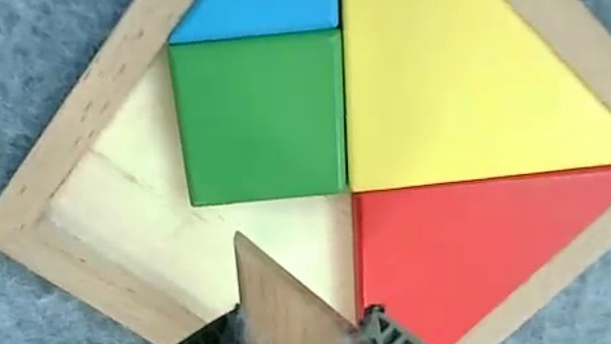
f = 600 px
The distance from the green square located at (261, 118) to the large yellow triangle located at (462, 56) is 4 cm.
To fit around the green square, the fingers should spread 3 cm.
From where the picture was taken, the red triangle located at (476, 245) is about 14 cm away.
The distance from the red triangle located at (476, 245) to the square wooden tray located at (79, 124) is 10 cm.
